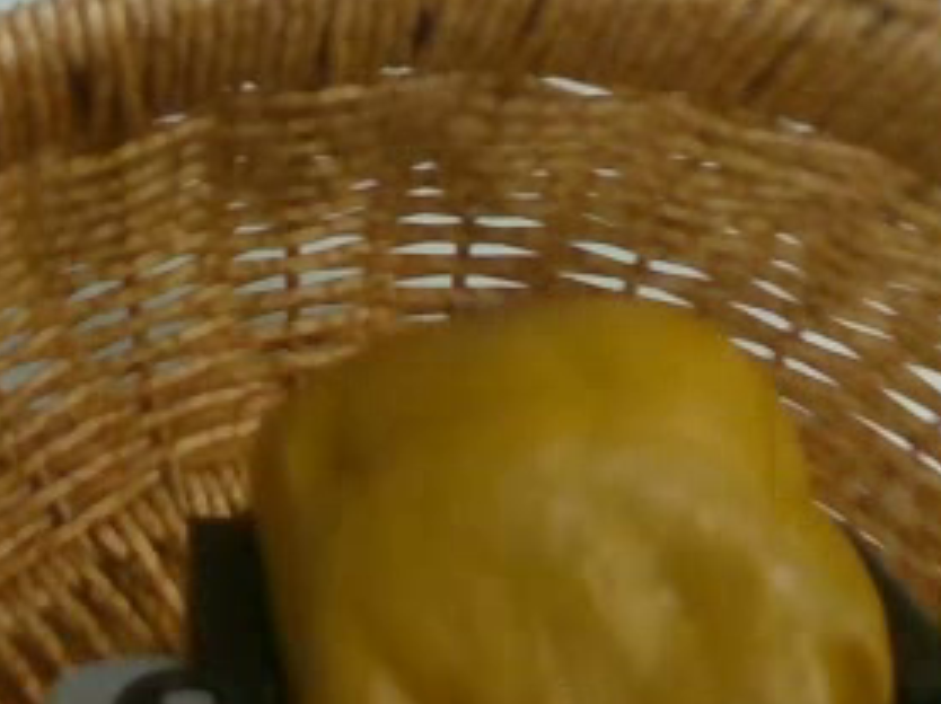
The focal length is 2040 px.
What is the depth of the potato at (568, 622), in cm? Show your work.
True size ≈ 4.4 cm
Edge pixels: (282, 639), (881, 604)
Size in the image = sqrt((881 - 282)^2 + (639 - 604)^2) = 600 px
Depth = focal length * true size / size in the image = 2040 * 4.4 / 600 = 15.0 cm
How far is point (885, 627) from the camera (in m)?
0.150
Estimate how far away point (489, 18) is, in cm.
23.4
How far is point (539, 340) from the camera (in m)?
0.167
